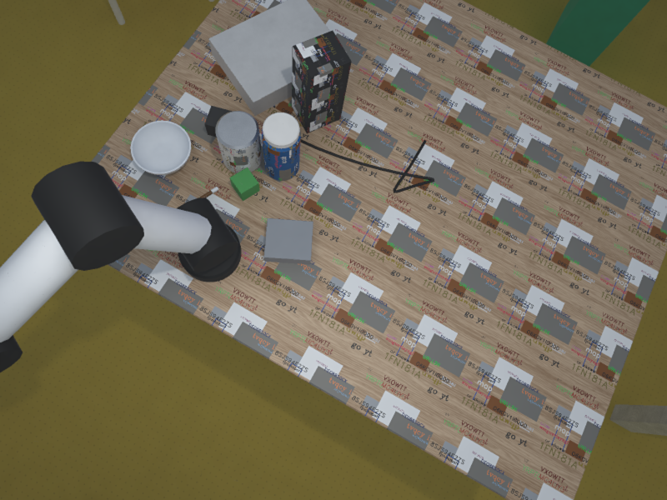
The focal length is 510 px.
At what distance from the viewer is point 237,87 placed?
3.296 feet

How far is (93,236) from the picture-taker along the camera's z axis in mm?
517

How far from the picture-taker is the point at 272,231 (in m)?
0.913

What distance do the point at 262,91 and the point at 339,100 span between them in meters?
0.149

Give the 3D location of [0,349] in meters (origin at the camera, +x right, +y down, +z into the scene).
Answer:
(-0.402, 0.120, 0.618)

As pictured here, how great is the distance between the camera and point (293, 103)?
0.997 metres

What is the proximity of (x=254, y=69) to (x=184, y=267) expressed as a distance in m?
0.401

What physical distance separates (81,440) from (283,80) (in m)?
1.369

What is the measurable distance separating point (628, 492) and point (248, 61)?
6.071ft

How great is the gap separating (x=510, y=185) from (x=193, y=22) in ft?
5.457

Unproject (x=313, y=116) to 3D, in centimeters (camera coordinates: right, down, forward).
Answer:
(-3.8, -24.8, 95.0)

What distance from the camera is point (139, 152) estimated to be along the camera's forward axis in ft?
3.111

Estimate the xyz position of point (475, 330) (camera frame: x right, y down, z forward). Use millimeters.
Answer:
(257, 145, 926)

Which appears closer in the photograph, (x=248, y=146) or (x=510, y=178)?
(x=248, y=146)

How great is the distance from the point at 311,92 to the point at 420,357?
1.633ft

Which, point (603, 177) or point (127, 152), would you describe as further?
point (603, 177)

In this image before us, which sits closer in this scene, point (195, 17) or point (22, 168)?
point (22, 168)

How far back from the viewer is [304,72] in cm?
84.5

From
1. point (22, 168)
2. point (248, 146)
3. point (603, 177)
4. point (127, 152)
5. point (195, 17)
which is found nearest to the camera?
point (248, 146)

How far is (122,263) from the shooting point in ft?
2.967

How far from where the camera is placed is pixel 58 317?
5.767 feet

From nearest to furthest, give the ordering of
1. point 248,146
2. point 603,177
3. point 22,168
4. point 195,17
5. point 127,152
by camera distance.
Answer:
point 248,146 < point 127,152 < point 603,177 < point 22,168 < point 195,17

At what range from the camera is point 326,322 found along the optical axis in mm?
907
